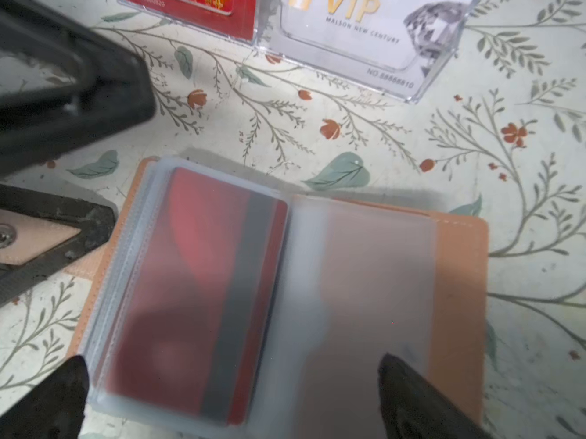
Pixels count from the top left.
The vector from the red card @ (193, 276) to point (219, 228) has a length of 2 cm.
The vector from point (435, 33) to the card holder @ (460, 267) has a length of 11 cm.
Seen from the camera, the card holder @ (460, 267) lies at a depth of 12 cm.
The estimated depth of the red card @ (193, 276) from the camera is 12 cm.
Point (435, 33) appears at a camera distance of 15 cm.
From where the picture was taken, point (361, 424) is about 11 cm away.
